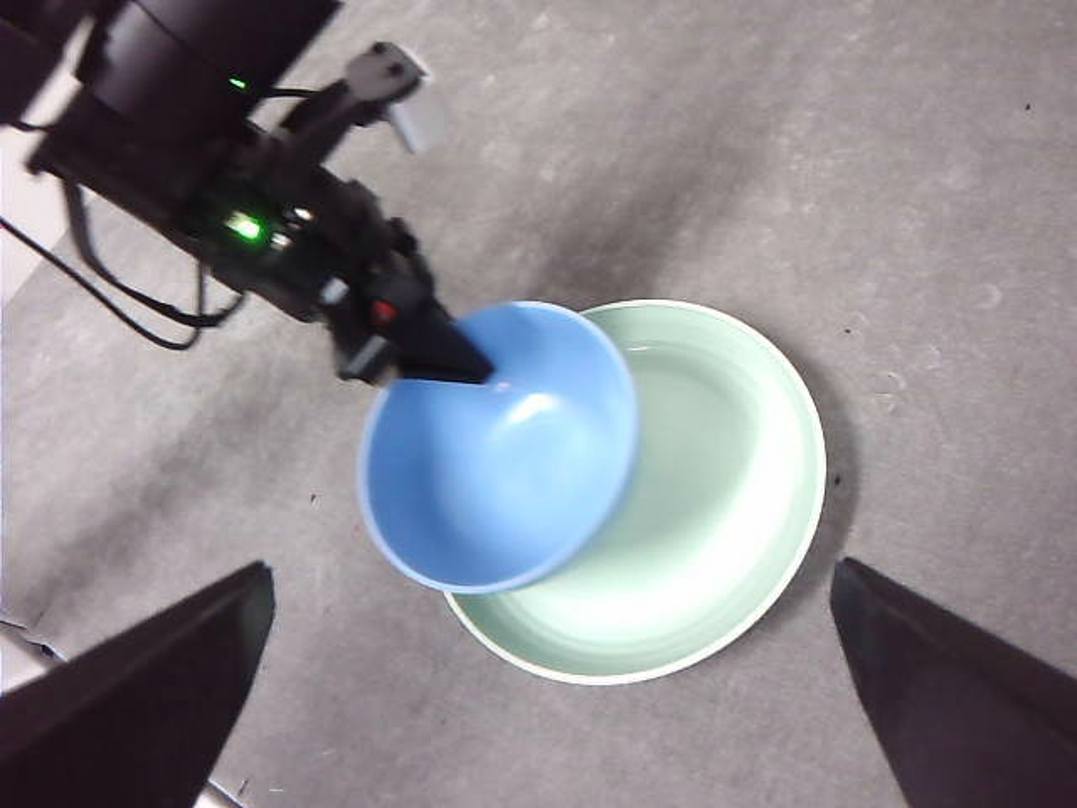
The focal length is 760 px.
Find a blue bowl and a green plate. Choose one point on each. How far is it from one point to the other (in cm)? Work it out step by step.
Blue bowl: pixel (488, 480), depth: about 38.8 cm
Green plate: pixel (704, 542), depth: about 35.6 cm
Gap in the image plane: about 10.7 cm
Depth gap = 38.8 - 35.6 = 3.2 cm
Distance = sqrt(gap in the image plane^2 + depth gap^2) = sqrt(10.7^2 + 3.2^2) = 11.2 cm
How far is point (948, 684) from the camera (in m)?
0.091
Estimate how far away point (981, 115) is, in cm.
41.9
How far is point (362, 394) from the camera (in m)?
0.492
